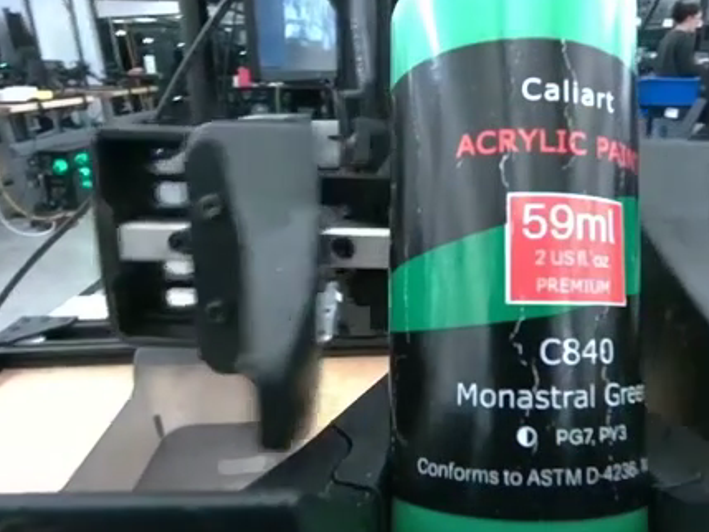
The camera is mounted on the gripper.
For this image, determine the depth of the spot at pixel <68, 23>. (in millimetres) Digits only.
4734
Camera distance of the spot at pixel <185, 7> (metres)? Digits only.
0.942
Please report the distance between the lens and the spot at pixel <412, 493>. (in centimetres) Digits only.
6.4
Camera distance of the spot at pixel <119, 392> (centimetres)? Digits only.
53.0
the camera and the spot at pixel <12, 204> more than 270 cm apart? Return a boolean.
true
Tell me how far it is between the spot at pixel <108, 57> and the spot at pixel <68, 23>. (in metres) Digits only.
0.358
